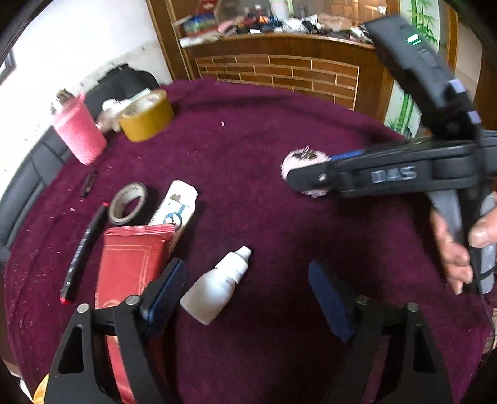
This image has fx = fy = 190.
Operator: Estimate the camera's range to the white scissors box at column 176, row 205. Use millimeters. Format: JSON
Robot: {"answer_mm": 162}
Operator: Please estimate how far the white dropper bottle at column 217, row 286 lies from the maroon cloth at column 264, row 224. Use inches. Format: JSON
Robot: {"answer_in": 2.6}
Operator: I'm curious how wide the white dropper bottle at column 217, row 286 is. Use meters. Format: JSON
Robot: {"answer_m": 0.023}
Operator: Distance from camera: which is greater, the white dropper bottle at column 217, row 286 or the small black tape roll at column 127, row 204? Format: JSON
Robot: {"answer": "small black tape roll"}
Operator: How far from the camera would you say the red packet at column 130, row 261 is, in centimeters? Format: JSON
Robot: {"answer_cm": 12.3}
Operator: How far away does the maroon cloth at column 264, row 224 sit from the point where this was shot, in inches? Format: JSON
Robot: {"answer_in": 6.4}
